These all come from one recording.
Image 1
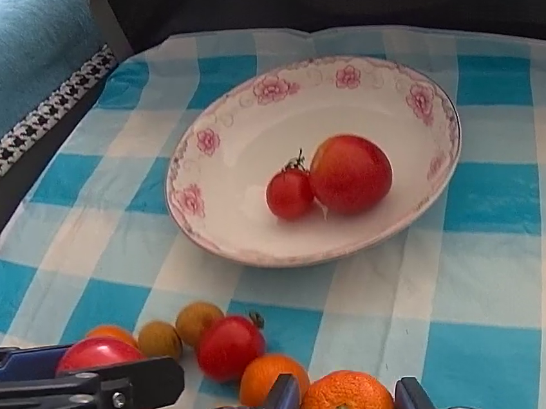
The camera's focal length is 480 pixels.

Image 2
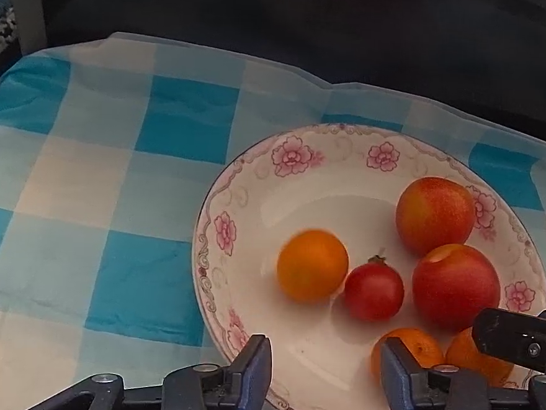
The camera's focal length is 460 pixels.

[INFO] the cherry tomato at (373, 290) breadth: 0.030 m
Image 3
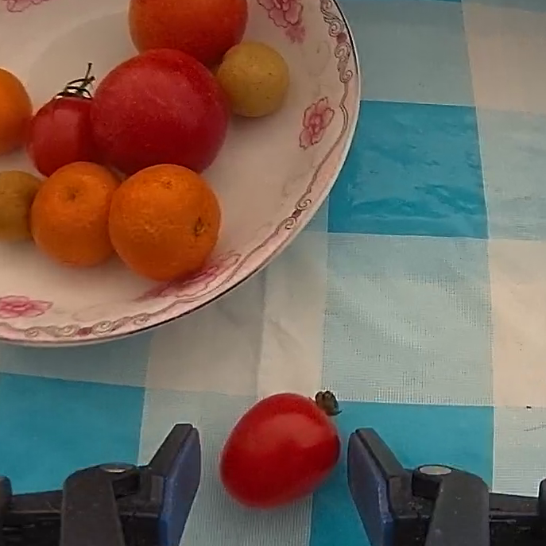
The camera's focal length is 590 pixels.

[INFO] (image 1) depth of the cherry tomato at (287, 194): 0.271 m
